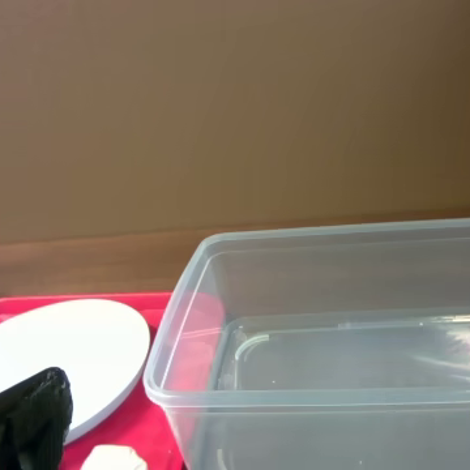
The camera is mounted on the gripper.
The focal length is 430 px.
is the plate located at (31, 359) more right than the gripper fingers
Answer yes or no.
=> no
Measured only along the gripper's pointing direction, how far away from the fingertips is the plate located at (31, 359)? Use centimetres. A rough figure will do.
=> Approximately 23 cm.
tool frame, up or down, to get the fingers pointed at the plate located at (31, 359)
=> Down.
